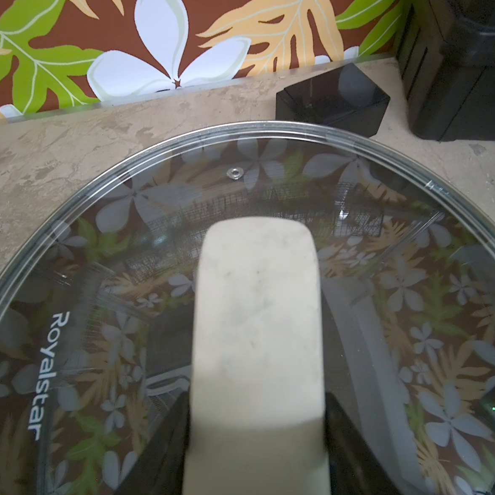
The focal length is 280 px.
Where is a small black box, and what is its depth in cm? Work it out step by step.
Location: (337, 99)
Endpoints: (287, 86), (387, 105)
Size in pixels = sqrt((387 - 287)**2 + (105 - 86)**2) = 102 px
Actual size ~ 10.7 cm
Distance from the camera = focal length * actual size / size in pixels = 280 * 10.7 / 102 = 29.4 cm
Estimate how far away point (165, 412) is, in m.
0.18
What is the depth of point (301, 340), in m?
0.09
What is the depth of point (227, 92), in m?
0.39
